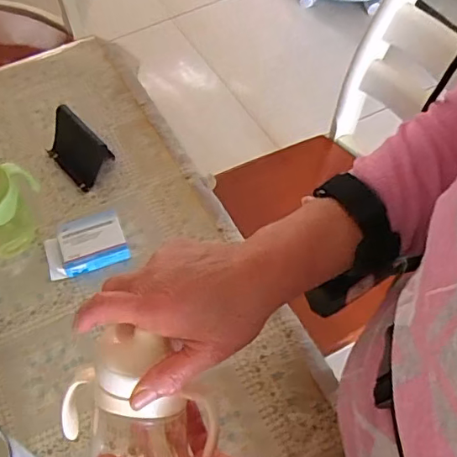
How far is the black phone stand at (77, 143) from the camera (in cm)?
69.5
